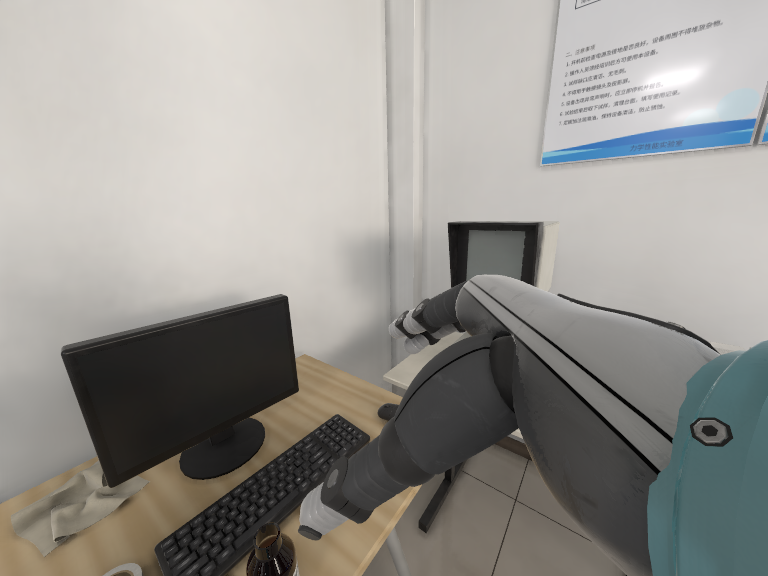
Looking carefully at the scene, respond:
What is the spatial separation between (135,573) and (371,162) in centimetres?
154.6

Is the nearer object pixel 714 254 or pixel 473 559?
pixel 714 254

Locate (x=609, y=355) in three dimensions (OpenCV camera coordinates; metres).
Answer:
(0.045, 0.013, 0.056)

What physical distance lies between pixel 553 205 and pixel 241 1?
4.427 ft

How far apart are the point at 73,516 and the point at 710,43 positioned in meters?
2.078

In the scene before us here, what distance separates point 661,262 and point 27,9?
1.907m

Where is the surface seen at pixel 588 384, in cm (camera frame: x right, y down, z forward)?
(3.9, 1.9, 5.5)

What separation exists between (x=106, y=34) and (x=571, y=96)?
1467 mm

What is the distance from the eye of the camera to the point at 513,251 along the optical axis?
0.856 m

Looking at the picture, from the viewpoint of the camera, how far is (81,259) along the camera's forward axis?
0.695 m

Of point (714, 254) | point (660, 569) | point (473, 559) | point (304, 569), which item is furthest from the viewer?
point (473, 559)

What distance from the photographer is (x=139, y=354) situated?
0.567 metres

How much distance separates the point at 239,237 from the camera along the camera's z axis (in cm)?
99.0

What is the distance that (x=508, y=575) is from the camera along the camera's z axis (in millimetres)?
1071

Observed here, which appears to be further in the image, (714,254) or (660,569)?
(714,254)

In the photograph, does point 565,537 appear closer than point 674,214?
No

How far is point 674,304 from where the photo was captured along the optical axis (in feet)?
3.515

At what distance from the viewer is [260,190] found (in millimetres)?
1026

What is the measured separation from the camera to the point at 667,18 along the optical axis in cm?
92.0

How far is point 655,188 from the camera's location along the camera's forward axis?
3.388 ft

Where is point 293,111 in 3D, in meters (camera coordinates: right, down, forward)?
(-0.347, -0.676, 1.084)

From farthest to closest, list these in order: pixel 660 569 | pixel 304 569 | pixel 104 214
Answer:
pixel 104 214 → pixel 304 569 → pixel 660 569

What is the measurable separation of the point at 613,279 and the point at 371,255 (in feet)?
3.625
